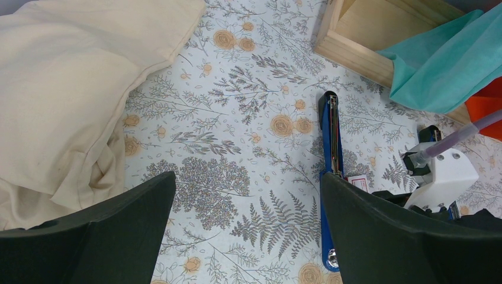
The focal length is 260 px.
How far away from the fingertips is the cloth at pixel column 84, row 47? 269 mm.
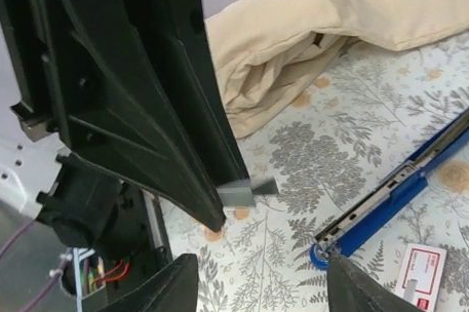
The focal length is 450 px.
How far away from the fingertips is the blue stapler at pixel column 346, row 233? 332 mm.
